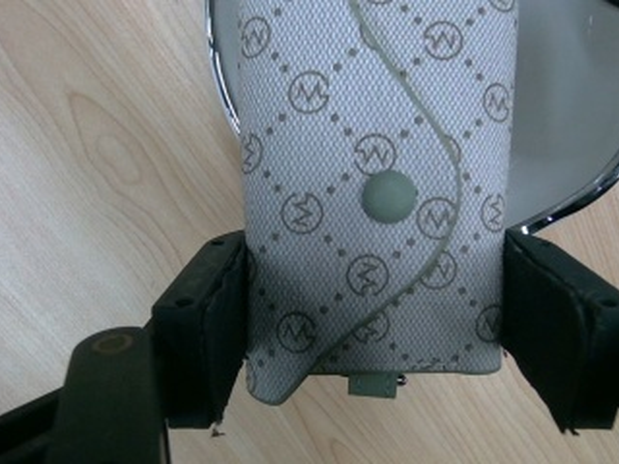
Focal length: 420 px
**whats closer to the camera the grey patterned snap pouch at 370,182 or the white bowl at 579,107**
the grey patterned snap pouch

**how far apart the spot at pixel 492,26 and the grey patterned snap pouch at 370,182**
~3.8 centimetres

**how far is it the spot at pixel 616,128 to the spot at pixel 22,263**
~23.4 centimetres

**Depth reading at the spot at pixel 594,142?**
~11.5 centimetres

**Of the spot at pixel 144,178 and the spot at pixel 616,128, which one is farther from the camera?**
the spot at pixel 144,178

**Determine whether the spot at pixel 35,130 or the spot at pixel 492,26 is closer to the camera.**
the spot at pixel 492,26

